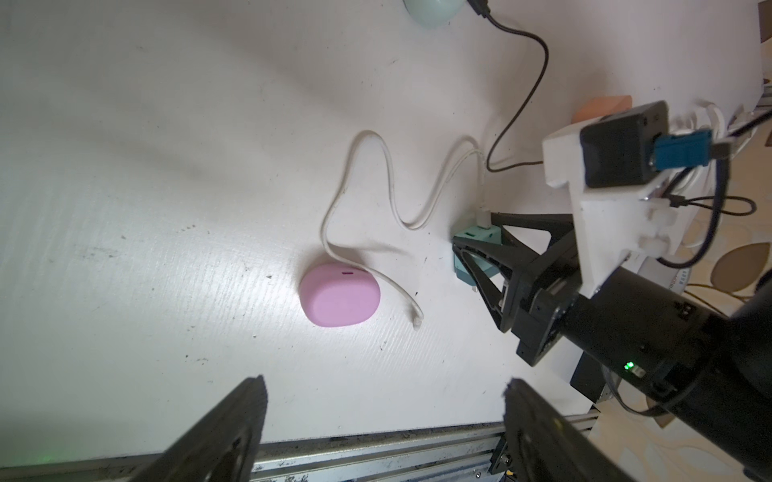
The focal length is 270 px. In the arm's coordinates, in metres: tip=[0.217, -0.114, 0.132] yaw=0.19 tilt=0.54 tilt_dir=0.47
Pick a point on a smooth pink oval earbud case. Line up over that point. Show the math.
Smooth pink oval earbud case: pixel (339, 290)
Where the gripper would land: (300, 265)
Error right in the picture ≈ 0.019 m
Error up in the picture ≈ -0.013 m
Picture right, in the arm's axes = (cos(yaw), sin(yaw)) = (cos(0.19), sin(0.19)) = (0.982, 0.189)
Picture up, in the arm's axes = (-sin(yaw), cos(yaw)) = (-0.189, 0.982)
Move = error right × picture right + error up × picture up = 0.019 × (0.982, 0.189) + (-0.013) × (-0.189, 0.982) = (0.021, -0.009) m
Target = tip + move = (0.217, -0.114) + (0.021, -0.009) = (0.238, -0.123) m
Length of the move = √(0.021² + (-0.009)²) = 0.023 m
Already lined up (within 0.02 m)? 0.023 ≥ 0.02, so no
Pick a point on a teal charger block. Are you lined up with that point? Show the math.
Teal charger block: pixel (478, 231)
Where the gripper would land: (300, 265)
Error right in the picture ≈ 0.162 m
Error up in the picture ≈ 0.005 m
Picture right, in the arm's axes = (cos(yaw), sin(yaw)) = (cos(0.19), sin(0.19)) = (0.982, 0.189)
Picture up, in the arm's axes = (-sin(yaw), cos(yaw)) = (-0.189, 0.982)
Move = error right × picture right + error up × picture up = 0.162 × (0.982, 0.189) + 0.005 × (-0.189, 0.982) = (0.158, 0.036) m
Target = tip + move = (0.217, -0.114) + (0.158, 0.036) = (0.375, -0.078) m
Length of the move = √(0.158² + 0.036²) = 0.162 m
Lined up (within 0.02 m)? 0.162 ≥ 0.02, so no
